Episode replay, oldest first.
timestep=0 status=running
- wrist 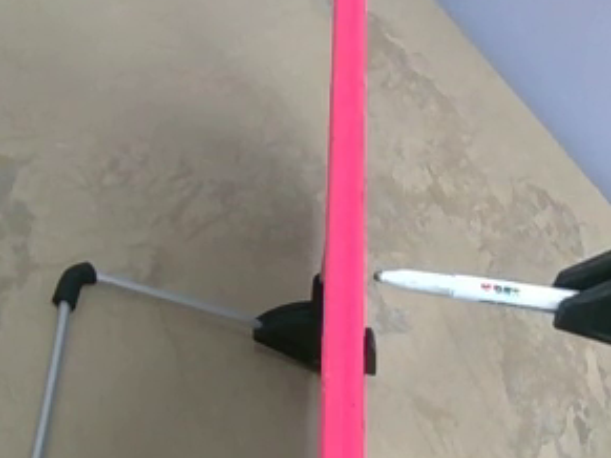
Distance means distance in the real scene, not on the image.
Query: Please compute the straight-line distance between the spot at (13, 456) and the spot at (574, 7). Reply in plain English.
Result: The 3D distance between the spot at (13, 456) and the spot at (574, 7) comes to 0.647 meters.
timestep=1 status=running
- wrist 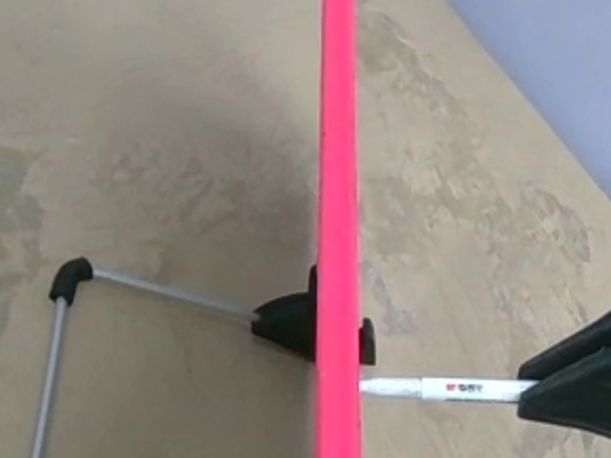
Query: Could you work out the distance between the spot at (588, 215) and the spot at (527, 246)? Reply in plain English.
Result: A straight line from the spot at (588, 215) to the spot at (527, 246) would be 0.115 meters long.
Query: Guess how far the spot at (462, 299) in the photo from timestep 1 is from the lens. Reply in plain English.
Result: Seen from the camera, the spot at (462, 299) in the photo from timestep 1 lies at a depth of 0.597 meters.
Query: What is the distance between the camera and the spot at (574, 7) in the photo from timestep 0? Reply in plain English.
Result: The depth of the spot at (574, 7) in the photo from timestep 0 is 0.819 meters.
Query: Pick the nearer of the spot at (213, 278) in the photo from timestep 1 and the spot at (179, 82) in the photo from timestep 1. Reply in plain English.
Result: Of the spot at (213, 278) in the photo from timestep 1 and the spot at (179, 82) in the photo from timestep 1, the one in front from the camera's view is the spot at (213, 278) in the photo from timestep 1.
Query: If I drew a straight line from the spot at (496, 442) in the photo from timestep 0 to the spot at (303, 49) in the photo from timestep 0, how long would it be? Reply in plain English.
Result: The 3D distance between the spot at (496, 442) in the photo from timestep 0 and the spot at (303, 49) in the photo from timestep 0 comes to 0.304 meters.
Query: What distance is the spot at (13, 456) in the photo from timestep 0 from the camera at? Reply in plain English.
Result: The camera's distance to the spot at (13, 456) in the photo from timestep 0 comes out to 0.366 meters.
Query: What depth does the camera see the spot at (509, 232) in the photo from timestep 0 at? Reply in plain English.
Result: The estimated depth of the spot at (509, 232) in the photo from timestep 0 from the camera is 0.686 meters.
